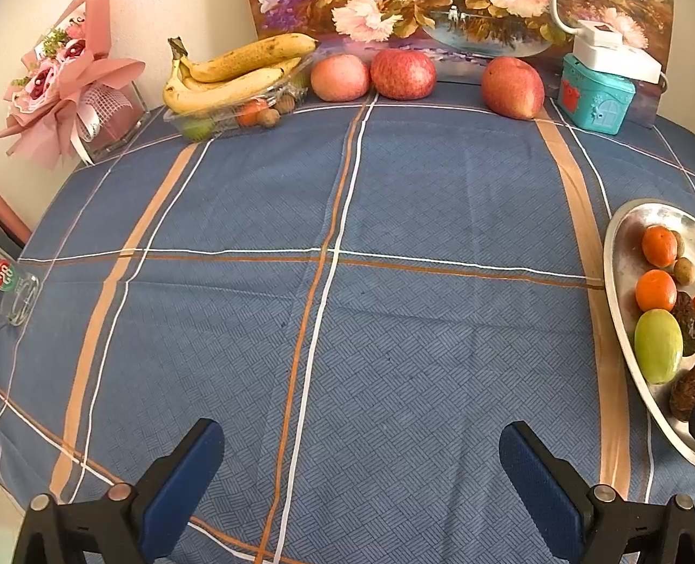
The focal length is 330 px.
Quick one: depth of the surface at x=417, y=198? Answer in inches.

Looks like 10.3 in.

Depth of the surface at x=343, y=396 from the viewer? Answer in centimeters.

18.8 cm or so.

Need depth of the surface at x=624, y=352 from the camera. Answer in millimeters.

About 140 mm.

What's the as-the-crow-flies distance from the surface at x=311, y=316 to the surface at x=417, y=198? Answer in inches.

I'd say 5.1 in.

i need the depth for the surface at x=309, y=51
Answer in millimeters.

That's 321 mm.

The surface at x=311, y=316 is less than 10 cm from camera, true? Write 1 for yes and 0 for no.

0

